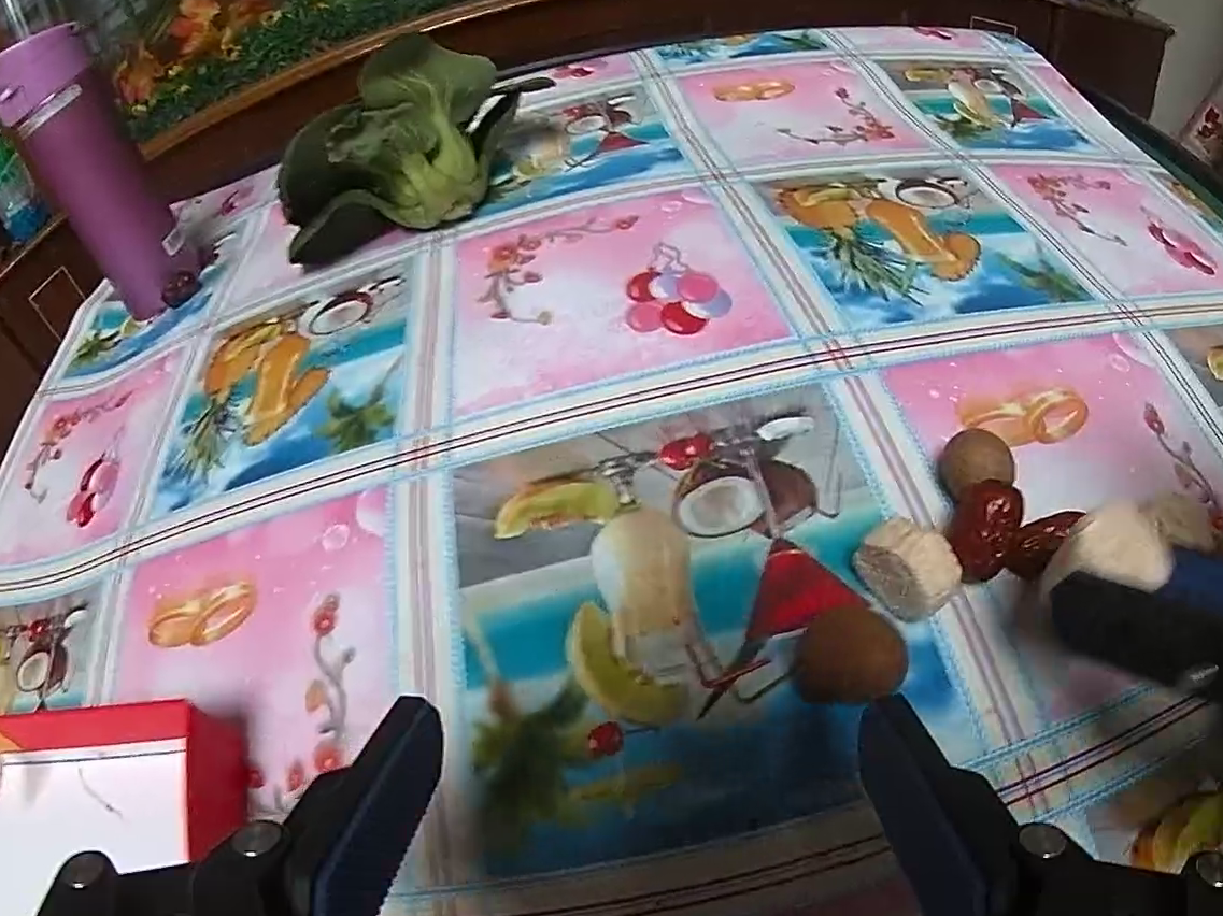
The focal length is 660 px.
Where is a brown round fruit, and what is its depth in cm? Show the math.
Position in the image: (850, 659)
Endpoints: (849, 605), (849, 702)
Size in the image = 702 − 605 = 97 px
True size ≈ 2.1 cm
Distance = focal length × true size / size in the image = 660 × 2.1 / 97 = 14.3 cm
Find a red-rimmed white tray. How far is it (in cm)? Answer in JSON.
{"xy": [151, 800], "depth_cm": 14.3}
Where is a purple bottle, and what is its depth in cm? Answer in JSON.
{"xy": [145, 231], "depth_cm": 27.9}
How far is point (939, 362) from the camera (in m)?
0.202
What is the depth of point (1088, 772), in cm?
12.7
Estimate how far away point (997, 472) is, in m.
0.157
